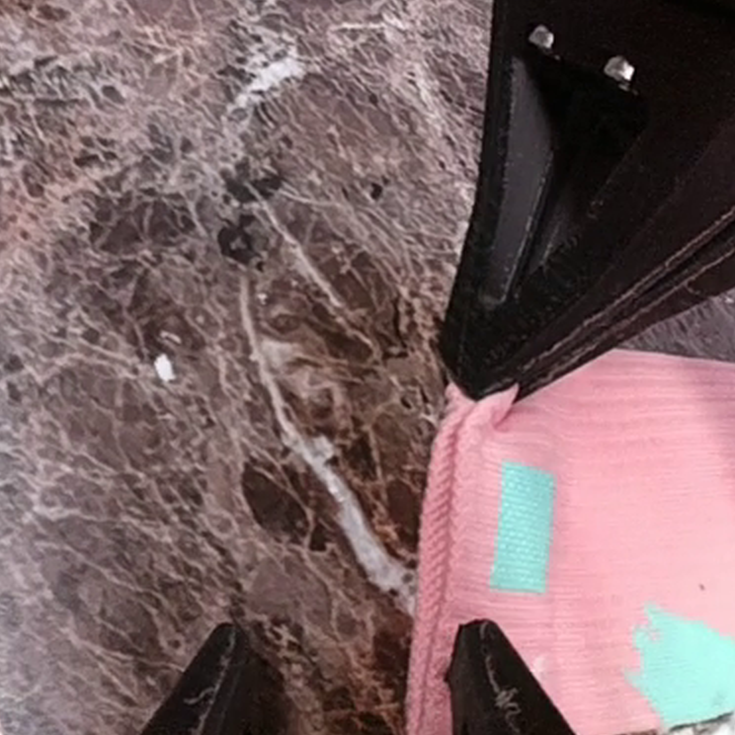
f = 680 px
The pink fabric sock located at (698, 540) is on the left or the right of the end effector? Right.
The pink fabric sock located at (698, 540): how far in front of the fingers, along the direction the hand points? 0.032 meters.
